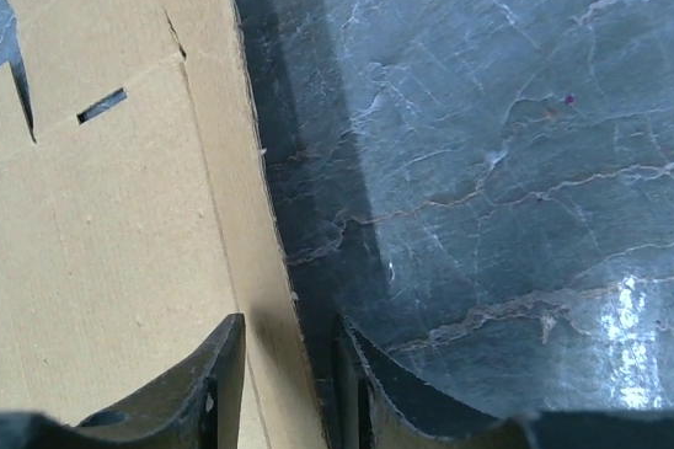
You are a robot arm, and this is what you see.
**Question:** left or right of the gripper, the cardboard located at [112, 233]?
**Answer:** Left

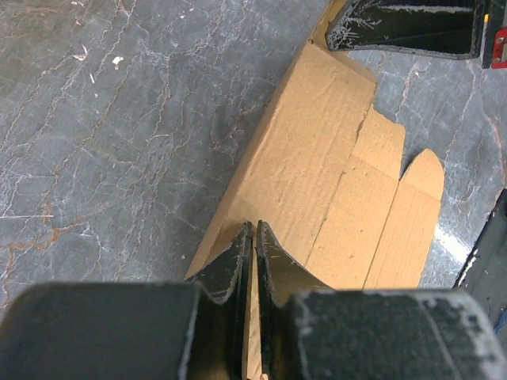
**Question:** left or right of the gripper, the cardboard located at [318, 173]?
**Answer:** Right

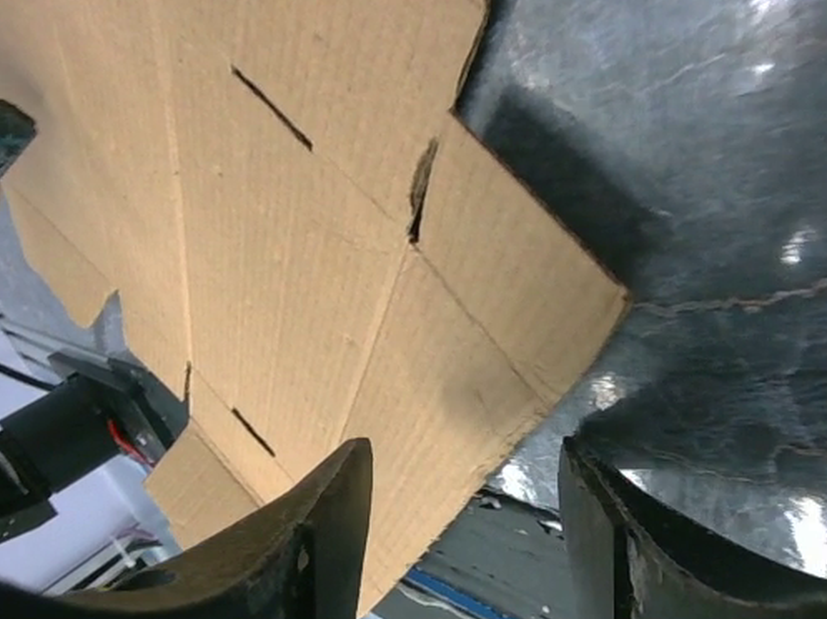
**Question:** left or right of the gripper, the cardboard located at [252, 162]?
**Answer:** Left

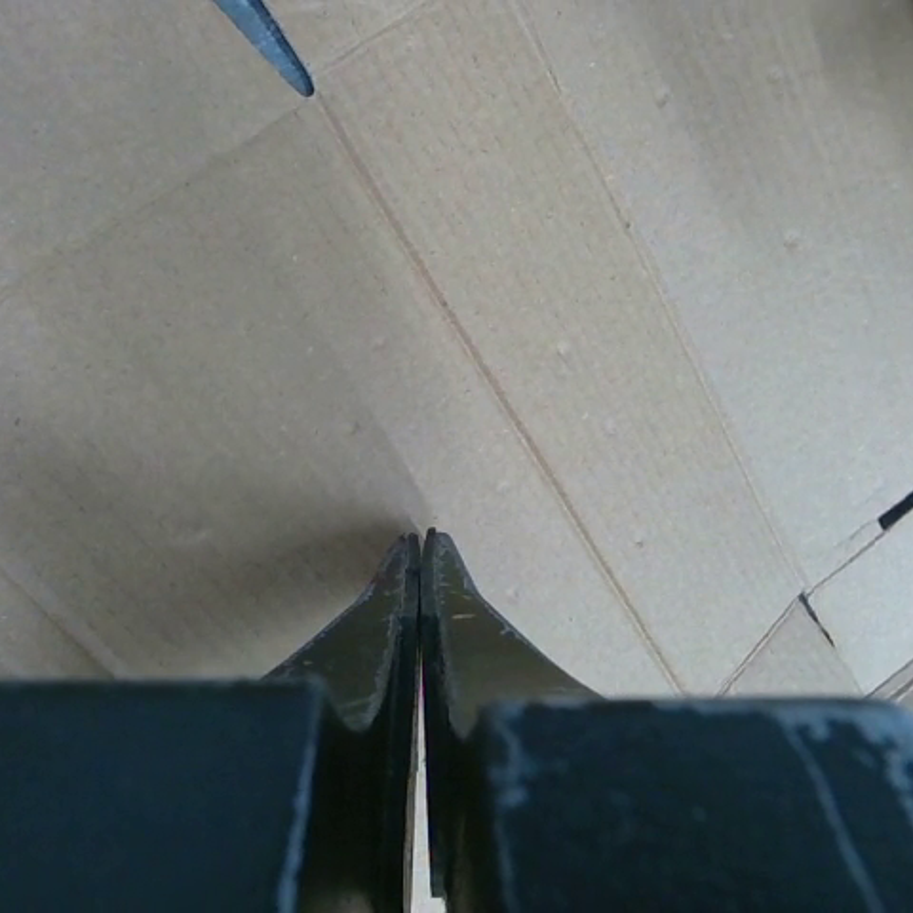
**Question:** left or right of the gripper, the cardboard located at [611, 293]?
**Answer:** Right

